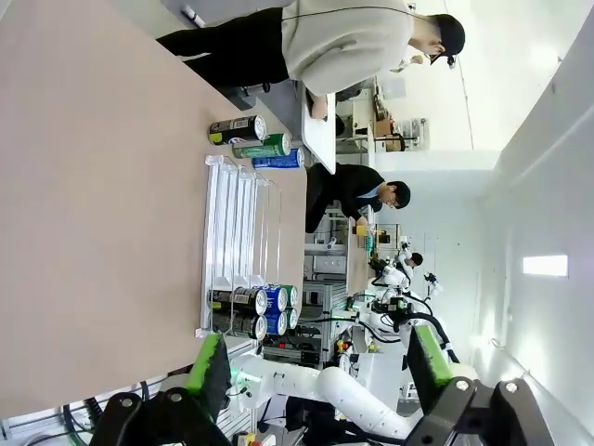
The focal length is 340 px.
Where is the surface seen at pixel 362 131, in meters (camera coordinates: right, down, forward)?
(0.855, -1.242, 4.182)

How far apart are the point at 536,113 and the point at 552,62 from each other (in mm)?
2492

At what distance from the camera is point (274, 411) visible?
2.366 meters

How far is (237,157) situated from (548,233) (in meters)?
2.938

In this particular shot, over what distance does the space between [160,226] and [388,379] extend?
2.740 meters

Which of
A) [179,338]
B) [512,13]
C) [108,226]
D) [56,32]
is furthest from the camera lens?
[512,13]

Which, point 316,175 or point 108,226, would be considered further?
point 316,175

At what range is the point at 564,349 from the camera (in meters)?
1.925

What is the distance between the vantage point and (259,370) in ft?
3.510

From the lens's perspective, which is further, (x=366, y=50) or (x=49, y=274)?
(x=366, y=50)

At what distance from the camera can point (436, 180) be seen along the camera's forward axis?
4197 millimetres

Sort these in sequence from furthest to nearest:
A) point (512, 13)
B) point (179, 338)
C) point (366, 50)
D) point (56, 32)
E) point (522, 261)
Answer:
point (512, 13), point (522, 261), point (366, 50), point (179, 338), point (56, 32)

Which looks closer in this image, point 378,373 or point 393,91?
point 378,373

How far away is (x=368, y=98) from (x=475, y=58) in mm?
2170

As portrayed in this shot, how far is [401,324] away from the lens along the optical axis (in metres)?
1.110

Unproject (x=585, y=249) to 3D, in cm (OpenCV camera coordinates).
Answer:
(210.8, 15.9, 179.3)

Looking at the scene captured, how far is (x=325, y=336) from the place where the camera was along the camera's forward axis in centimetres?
261.0

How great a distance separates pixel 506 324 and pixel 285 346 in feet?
8.860

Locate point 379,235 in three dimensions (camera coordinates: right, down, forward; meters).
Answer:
(0.830, 0.079, 3.304)

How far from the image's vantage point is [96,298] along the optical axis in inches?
16.39

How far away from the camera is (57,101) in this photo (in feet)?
1.106

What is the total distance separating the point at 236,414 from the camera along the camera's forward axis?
1081 mm

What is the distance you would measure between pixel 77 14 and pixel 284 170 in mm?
814
